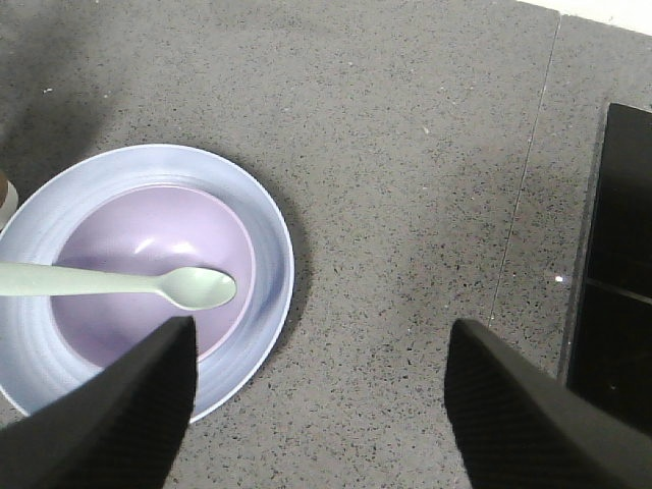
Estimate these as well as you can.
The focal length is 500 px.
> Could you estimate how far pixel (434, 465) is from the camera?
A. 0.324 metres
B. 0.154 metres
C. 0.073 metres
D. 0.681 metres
A.
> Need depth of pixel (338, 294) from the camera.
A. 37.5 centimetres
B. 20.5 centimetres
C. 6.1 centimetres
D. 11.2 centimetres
A.
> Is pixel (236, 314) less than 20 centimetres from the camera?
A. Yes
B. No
B.
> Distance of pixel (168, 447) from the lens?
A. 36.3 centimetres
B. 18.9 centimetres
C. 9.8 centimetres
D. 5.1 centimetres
C.
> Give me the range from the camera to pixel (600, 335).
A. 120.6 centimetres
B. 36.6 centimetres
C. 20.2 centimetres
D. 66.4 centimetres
B.
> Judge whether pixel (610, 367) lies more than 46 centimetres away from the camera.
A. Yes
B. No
B.
